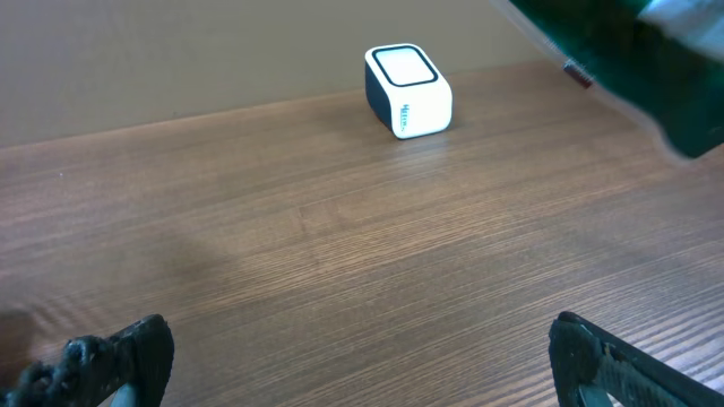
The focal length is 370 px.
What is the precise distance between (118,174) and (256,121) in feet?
0.624

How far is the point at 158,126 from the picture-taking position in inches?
20.95

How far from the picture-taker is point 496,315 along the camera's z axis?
273 mm

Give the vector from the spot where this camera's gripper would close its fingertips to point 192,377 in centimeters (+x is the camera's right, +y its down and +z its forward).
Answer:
(-11.2, 8.1, 14.5)

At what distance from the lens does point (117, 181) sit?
16.62 inches

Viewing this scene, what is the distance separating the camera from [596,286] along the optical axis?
292mm

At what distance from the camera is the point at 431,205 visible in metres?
0.377

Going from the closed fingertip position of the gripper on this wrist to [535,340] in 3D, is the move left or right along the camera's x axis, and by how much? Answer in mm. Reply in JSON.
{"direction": "right", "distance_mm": 122}

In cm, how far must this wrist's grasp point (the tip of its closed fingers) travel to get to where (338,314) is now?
18.8

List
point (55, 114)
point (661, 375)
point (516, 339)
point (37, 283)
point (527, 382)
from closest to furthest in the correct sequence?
point (661, 375) < point (527, 382) < point (516, 339) < point (37, 283) < point (55, 114)

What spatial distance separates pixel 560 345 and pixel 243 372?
21.5cm

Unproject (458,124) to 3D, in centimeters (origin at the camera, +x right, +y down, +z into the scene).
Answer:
(13.3, -11.2, 51.6)

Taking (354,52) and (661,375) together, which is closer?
(661,375)

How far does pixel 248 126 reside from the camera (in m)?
0.524

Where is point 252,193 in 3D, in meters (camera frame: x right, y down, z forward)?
(-0.121, -0.011, 0.399)

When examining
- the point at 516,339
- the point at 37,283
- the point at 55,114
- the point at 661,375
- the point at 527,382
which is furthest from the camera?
the point at 55,114

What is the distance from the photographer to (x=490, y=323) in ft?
0.879

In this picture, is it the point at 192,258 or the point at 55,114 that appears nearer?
the point at 192,258

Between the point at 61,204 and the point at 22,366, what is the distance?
0.204m

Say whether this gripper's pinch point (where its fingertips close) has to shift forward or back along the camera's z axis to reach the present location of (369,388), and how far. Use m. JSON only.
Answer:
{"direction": "forward", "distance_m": 0.137}

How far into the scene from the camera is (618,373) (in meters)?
0.069

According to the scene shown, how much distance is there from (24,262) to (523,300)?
1.405 feet

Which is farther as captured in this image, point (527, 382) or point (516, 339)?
point (516, 339)

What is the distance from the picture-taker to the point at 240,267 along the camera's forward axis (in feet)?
1.034

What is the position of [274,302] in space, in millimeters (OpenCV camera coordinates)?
(-70, 77, 287)

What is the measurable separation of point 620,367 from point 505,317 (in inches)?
8.53

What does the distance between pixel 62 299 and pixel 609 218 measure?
0.489 m
